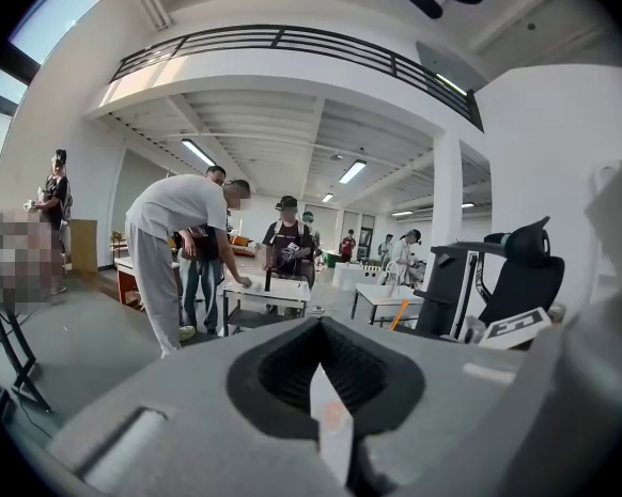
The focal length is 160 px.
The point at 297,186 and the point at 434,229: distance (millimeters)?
~4298 mm.
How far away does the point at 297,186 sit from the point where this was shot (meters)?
~4.933 m.
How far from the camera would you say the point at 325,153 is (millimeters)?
~2861 mm.
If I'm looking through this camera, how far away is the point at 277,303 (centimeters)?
~120.5 cm.
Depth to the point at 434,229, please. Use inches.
~56.3 in.
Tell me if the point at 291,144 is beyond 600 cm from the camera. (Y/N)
N.
